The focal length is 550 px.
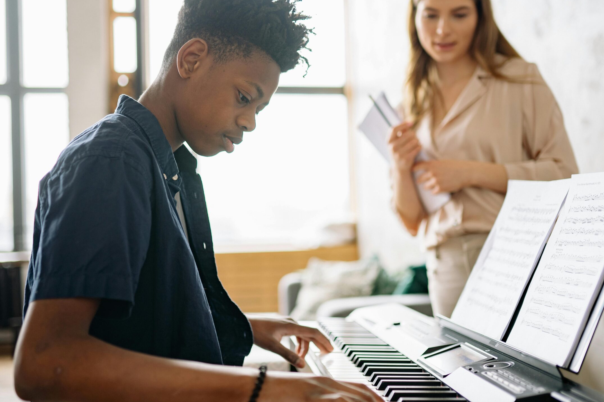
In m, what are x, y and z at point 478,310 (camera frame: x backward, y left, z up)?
(-1.05, -0.34, -0.21)

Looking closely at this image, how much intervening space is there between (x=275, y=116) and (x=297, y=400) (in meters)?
4.93

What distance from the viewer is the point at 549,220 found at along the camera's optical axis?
38.2 inches

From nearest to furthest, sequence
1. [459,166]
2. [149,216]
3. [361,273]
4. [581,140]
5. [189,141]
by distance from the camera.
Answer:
1. [149,216]
2. [189,141]
3. [459,166]
4. [581,140]
5. [361,273]

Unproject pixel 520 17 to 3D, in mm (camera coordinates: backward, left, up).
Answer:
(-2458, -988, 830)

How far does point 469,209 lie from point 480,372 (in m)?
0.78

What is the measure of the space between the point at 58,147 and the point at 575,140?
457cm

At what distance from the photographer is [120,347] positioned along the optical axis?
80cm

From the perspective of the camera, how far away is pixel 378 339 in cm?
124

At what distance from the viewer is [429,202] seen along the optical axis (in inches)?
65.7

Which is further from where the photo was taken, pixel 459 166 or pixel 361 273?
pixel 361 273

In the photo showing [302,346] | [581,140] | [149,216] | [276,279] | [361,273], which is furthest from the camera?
[276,279]

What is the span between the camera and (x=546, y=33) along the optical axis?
2.25 m

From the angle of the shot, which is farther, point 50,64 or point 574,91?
point 50,64

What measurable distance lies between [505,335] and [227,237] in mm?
4629

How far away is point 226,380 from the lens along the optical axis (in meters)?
0.70

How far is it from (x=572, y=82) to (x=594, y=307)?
1.58 metres

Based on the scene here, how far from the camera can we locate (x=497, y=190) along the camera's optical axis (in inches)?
60.5

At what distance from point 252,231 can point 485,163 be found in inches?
162

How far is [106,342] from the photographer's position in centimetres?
74

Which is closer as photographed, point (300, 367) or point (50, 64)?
point (300, 367)

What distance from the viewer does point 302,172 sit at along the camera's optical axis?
5.56 metres

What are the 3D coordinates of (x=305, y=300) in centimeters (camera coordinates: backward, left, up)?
(-358, -3, -65)
